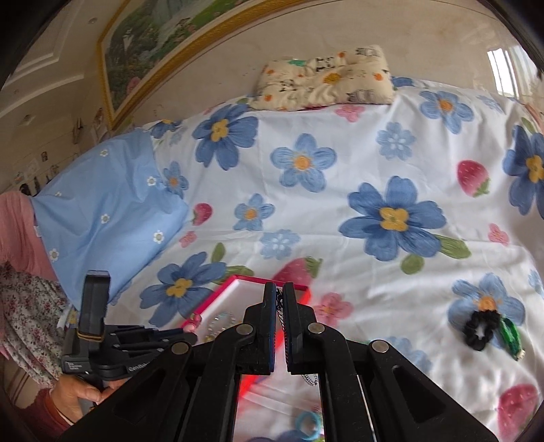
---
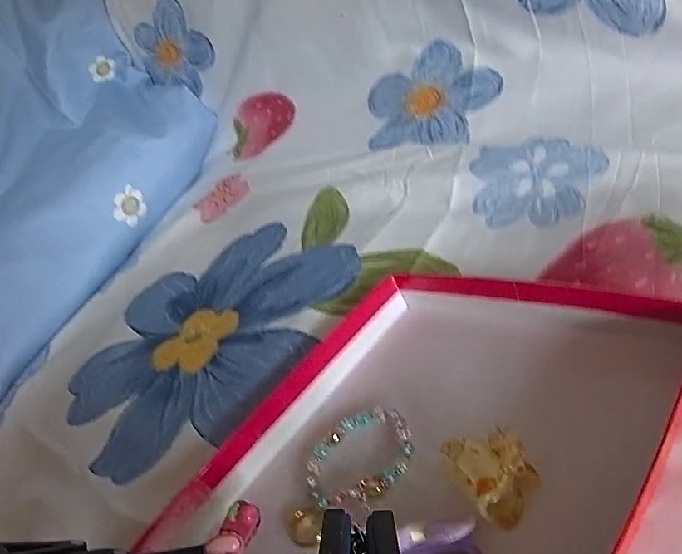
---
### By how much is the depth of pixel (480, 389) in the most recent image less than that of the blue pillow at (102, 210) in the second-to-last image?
40.9 centimeters

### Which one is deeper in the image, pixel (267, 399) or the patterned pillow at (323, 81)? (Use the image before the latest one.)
The patterned pillow at (323, 81)

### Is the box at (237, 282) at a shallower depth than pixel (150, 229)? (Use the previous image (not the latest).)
Yes

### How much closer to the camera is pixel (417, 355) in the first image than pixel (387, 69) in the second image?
31.1 centimeters

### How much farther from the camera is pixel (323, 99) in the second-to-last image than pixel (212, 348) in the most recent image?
10.7 centimeters

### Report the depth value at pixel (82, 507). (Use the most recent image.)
Around 30.3 centimeters

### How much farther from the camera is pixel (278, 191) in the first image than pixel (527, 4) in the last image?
22.2 centimeters

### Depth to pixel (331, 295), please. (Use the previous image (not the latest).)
Around 37.3 centimeters

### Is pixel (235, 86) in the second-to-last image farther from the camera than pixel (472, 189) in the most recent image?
Yes

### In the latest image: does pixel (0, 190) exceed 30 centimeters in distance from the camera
Yes

